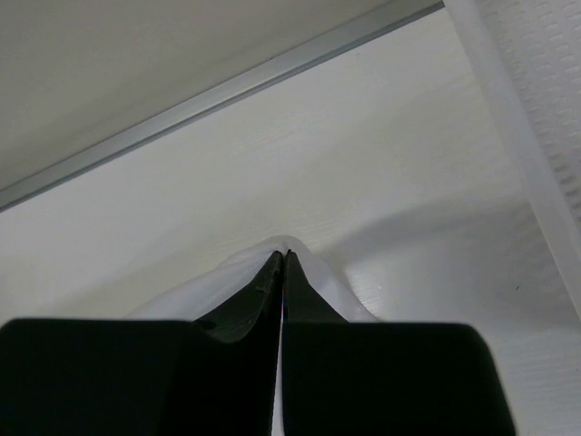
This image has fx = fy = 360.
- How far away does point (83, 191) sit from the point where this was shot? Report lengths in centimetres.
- 41.2 centimetres.
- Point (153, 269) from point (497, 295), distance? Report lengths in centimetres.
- 31.2 centimetres.
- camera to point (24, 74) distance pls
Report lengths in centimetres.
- 29.9 centimetres.
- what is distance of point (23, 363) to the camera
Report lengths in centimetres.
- 3.2 centimetres.
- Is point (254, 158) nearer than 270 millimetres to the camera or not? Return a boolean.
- False
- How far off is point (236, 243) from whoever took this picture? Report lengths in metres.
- 0.336 metres.
